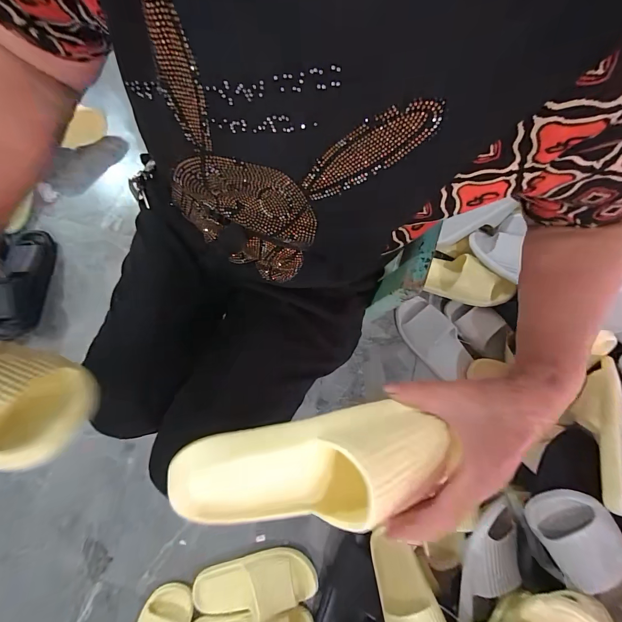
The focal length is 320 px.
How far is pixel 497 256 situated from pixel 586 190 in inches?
21.68

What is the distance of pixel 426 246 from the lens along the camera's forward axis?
33.1 centimetres

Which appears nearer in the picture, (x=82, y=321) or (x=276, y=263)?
(x=276, y=263)

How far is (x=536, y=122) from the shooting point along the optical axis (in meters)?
0.175

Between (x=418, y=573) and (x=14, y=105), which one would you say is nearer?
(x=14, y=105)

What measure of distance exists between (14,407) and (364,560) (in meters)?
0.715

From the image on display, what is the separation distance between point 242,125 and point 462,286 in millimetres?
719

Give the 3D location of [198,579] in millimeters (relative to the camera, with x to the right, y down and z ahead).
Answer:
(-256, 608, 719)

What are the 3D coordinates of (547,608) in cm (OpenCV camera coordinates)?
(32.9, 41.3, 44.0)

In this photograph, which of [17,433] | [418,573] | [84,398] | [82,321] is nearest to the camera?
[17,433]

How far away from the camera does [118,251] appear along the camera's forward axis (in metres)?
0.926

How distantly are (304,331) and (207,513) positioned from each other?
216 millimetres

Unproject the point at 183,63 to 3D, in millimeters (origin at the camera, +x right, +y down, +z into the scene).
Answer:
(-77, -150, 192)

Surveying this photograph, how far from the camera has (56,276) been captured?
89.3 centimetres

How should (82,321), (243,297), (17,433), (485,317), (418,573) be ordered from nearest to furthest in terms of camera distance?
(17,433), (243,297), (418,573), (485,317), (82,321)

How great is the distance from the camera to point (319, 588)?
0.693 meters

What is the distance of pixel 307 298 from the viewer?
0.394m

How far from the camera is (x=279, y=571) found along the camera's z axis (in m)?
0.684

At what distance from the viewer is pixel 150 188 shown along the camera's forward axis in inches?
17.23

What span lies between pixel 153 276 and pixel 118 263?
60.7 cm

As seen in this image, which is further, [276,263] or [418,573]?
[418,573]

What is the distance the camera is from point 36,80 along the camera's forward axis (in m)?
0.308

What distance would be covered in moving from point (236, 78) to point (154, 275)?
304 millimetres
